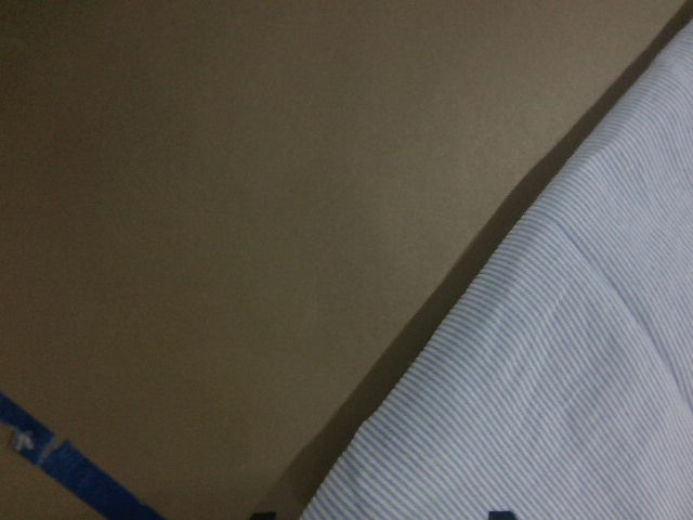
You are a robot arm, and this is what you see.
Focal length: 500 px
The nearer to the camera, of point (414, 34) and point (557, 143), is point (414, 34).
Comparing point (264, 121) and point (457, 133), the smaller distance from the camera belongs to point (264, 121).
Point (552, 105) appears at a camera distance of 8 inches.
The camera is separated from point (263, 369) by 7 inches.
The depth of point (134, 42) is 6 inches.
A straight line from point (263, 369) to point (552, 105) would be 6 inches long.
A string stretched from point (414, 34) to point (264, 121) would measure 3 inches.
